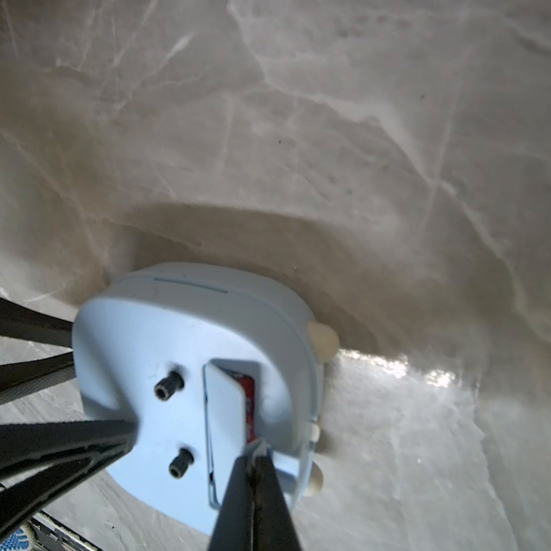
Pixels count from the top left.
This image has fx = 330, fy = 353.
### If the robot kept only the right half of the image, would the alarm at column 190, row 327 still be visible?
No

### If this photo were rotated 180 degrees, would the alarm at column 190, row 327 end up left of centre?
No

